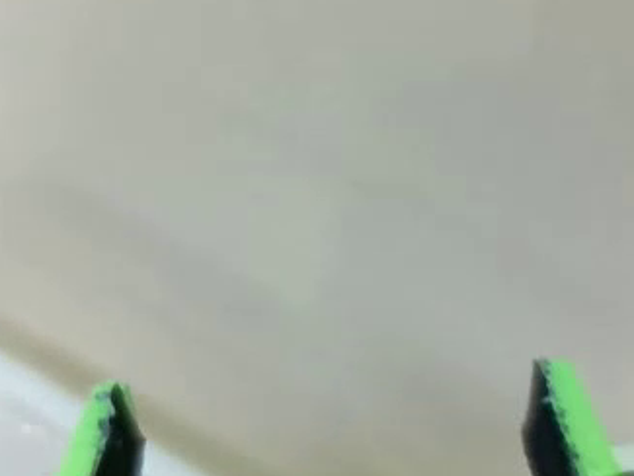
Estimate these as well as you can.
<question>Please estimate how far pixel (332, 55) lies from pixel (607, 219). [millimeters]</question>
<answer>166 mm</answer>
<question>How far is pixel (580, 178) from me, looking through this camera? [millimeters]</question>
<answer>343 mm</answer>
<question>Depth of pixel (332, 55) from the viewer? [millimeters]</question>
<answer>366 mm</answer>
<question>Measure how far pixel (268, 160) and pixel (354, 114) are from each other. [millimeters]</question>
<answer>50 mm</answer>
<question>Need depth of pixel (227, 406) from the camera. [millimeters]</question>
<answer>338 mm</answer>
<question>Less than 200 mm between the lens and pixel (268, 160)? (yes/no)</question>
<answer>no</answer>
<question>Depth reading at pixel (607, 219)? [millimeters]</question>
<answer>338 mm</answer>
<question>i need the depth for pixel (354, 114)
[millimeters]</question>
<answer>359 mm</answer>
